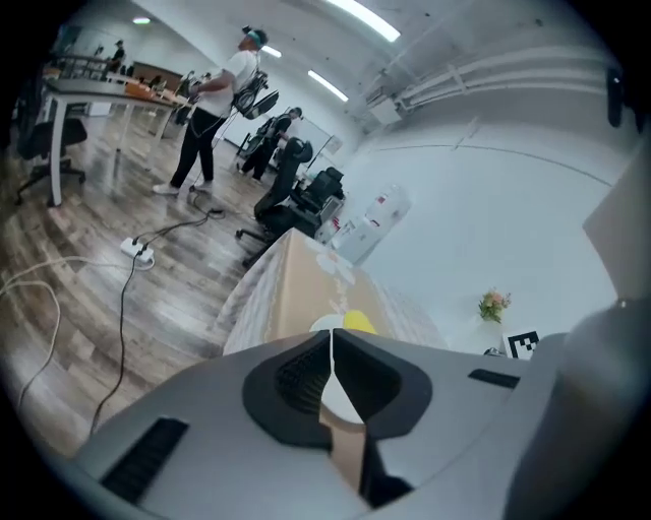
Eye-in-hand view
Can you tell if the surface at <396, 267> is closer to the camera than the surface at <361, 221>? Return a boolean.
True
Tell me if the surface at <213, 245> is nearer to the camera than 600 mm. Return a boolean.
False
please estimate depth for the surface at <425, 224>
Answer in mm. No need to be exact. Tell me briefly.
927 mm.
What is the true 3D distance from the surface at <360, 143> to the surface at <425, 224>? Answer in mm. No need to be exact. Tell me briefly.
2629 mm or so.
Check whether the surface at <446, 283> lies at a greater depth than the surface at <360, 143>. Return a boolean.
False
